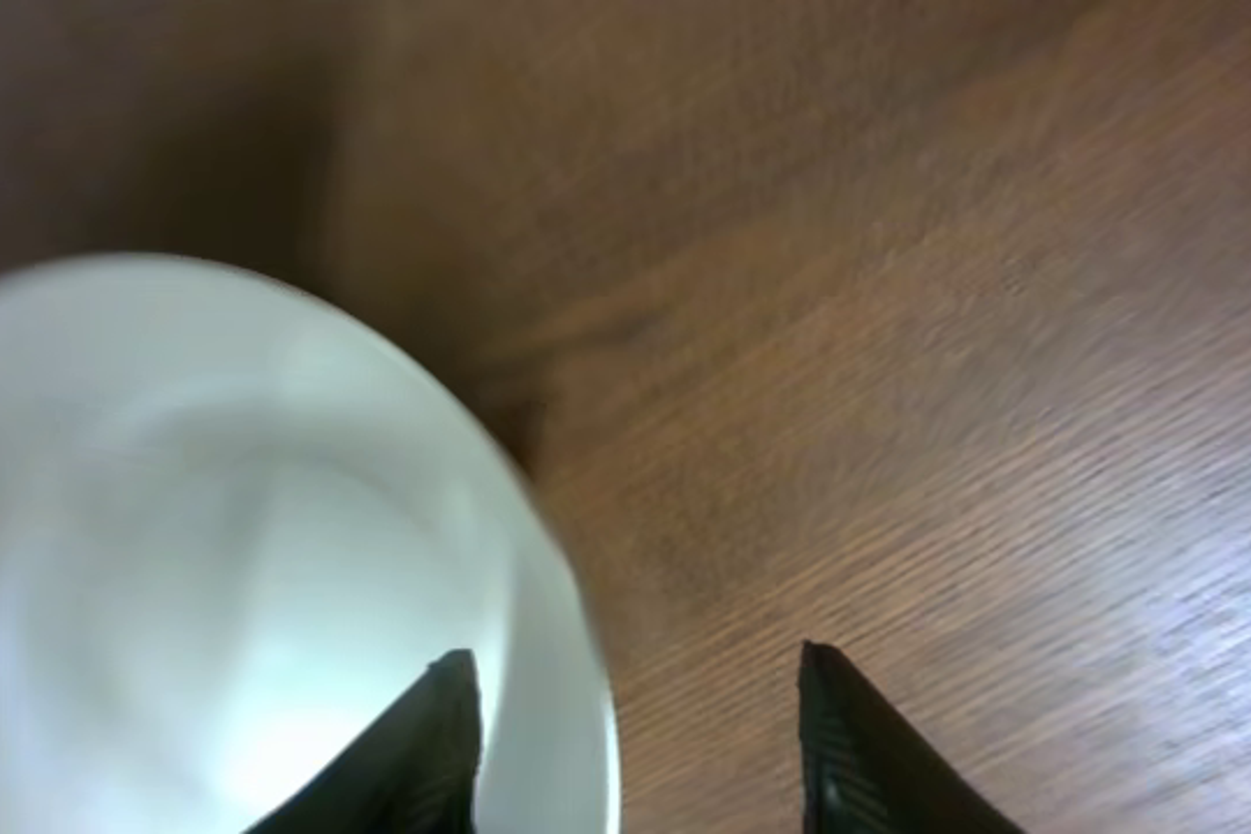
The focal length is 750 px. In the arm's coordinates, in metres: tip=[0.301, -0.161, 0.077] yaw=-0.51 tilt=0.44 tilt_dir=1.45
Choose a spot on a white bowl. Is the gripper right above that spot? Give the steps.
White bowl: pixel (214, 522)
Where the gripper would land: (686, 551)
Error right in the picture: about -0.120 m
Error up in the picture: about 0.004 m
Picture right, in the arm's axes = (cos(yaw), sin(yaw)) = (cos(-0.51), sin(-0.51)) = (0.873, -0.488)
Picture up, in the arm's axes = (-sin(yaw), cos(yaw)) = (0.488, 0.873)
Move = error right * picture right + error up * picture up = -0.120 * (0.873, -0.488) + 0.004 * (0.488, 0.873) = (-0.103, 0.062) m
Target = tip + move = (0.301, -0.161) + (-0.103, 0.062) = (0.198, -0.099) m
Length of the move = sqrt((-0.103)^2 + 0.062^2) = 0.120 m
Lined up (within 0.02 m)? 0.120 >= 0.02, so no
